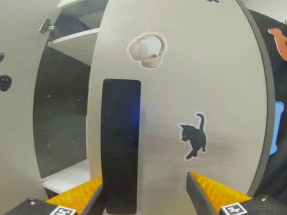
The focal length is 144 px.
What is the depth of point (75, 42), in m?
0.330
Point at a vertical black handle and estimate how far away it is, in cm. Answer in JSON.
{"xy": [120, 144], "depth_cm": 11.8}
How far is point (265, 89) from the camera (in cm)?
16.6
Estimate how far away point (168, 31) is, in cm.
15.5
